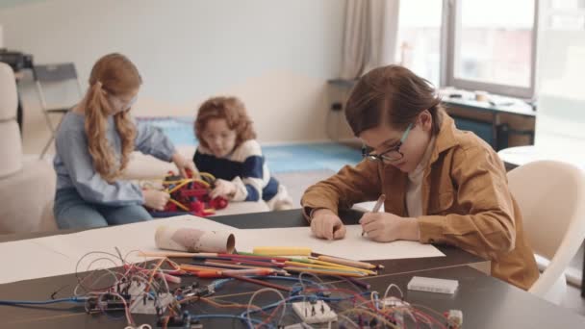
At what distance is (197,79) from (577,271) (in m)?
3.79

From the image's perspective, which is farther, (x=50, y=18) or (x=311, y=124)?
(x=311, y=124)

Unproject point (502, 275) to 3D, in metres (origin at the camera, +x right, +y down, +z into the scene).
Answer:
(0.46, 0.24, 1.50)

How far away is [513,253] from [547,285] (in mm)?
103

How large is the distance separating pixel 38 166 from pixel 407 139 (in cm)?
238

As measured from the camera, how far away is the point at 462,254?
1.42 metres

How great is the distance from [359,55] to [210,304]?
5.40 m

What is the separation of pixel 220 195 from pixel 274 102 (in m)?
3.82

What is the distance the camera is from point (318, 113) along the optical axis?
667 cm

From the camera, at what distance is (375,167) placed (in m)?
1.83

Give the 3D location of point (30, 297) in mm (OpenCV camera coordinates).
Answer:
(-458, 233, 1194)

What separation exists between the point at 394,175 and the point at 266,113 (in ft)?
15.5

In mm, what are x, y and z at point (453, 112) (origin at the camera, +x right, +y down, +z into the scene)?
(1214, -395, 5156)

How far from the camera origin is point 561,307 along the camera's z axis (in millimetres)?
1133

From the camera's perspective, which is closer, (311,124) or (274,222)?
(274,222)

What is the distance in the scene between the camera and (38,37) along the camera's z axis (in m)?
5.41

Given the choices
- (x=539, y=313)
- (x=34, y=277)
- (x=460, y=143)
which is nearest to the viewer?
(x=539, y=313)

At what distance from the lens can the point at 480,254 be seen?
1458mm

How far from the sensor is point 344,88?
6.62 meters

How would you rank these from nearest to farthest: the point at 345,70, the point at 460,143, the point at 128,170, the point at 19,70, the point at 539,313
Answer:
the point at 539,313, the point at 460,143, the point at 128,170, the point at 19,70, the point at 345,70

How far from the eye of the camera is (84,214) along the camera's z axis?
8.22 ft

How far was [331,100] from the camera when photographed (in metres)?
6.69

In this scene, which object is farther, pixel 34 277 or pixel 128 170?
pixel 128 170
